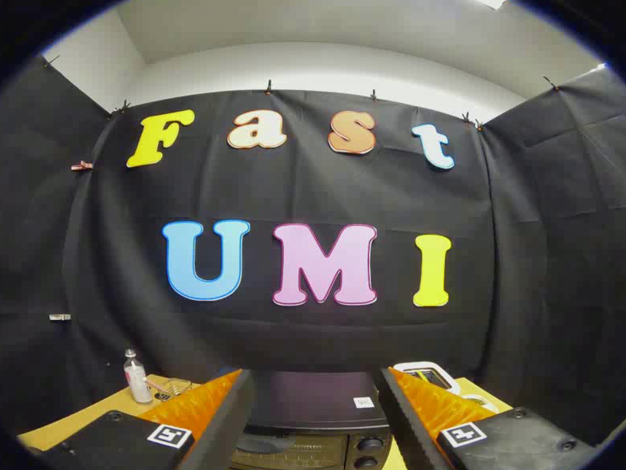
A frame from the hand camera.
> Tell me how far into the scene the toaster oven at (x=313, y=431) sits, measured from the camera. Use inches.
I'd estimate 9.7 inches.
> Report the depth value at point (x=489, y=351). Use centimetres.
About 82.7 centimetres from the camera.
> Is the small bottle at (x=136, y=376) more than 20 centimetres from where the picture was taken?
yep
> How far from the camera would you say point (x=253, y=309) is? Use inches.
That's 31.9 inches.
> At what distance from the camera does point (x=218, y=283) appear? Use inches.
Roughly 32.3 inches.
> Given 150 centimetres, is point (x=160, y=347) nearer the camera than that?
yep
